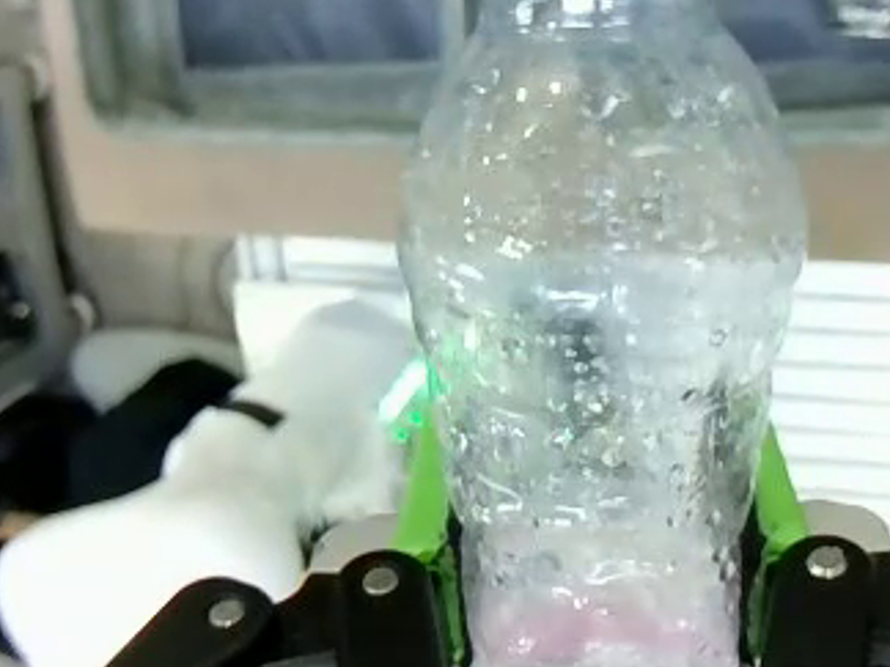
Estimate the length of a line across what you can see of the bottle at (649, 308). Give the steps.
Actual size ≈ 4.1 cm
Opposite edges: (416, 308), (786, 308)
Size in the image = 786 − 416 = 370 px
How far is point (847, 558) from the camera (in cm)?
10.3
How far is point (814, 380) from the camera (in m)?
0.788
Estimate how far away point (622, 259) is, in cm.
9.8
